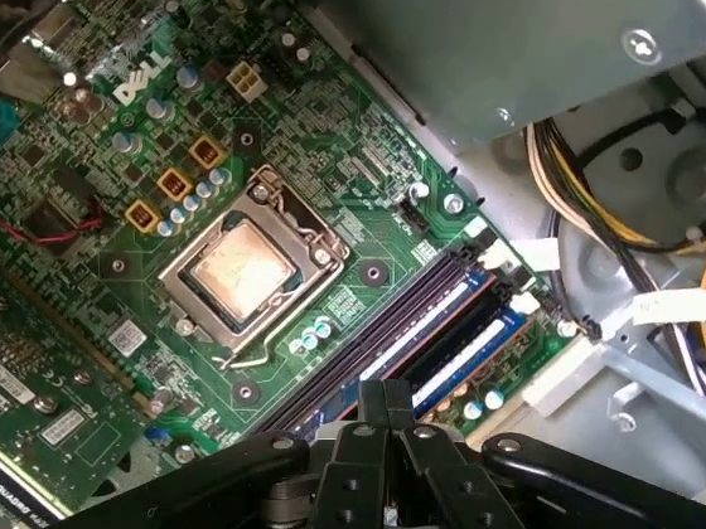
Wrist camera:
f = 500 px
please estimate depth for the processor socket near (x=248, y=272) 20.1 cm
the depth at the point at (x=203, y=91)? 19.7 cm
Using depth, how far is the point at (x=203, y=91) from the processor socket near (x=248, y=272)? 7.5 cm
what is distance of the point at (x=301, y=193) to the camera 20.3 cm
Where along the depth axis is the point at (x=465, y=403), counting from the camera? 20.9 cm
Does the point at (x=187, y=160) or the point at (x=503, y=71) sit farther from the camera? The point at (x=187, y=160)
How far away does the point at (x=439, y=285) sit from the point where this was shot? 20.2 cm
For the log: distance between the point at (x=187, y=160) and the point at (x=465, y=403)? 15.2 cm
